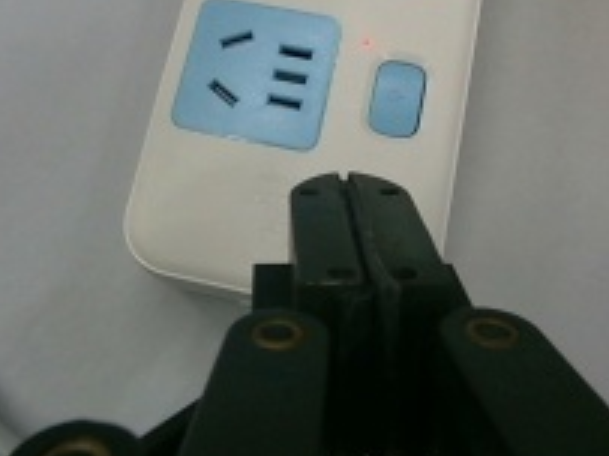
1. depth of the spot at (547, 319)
Somewhere near 167mm.
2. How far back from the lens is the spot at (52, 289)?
The camera is 169mm from the spot at (52, 289).
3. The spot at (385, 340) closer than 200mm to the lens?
yes
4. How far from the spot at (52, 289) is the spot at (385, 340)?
The distance is about 117mm.
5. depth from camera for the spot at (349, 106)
Its depth is about 148mm.
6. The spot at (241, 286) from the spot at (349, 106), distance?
The distance is about 47mm.
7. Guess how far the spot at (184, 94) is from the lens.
Close to 148mm.
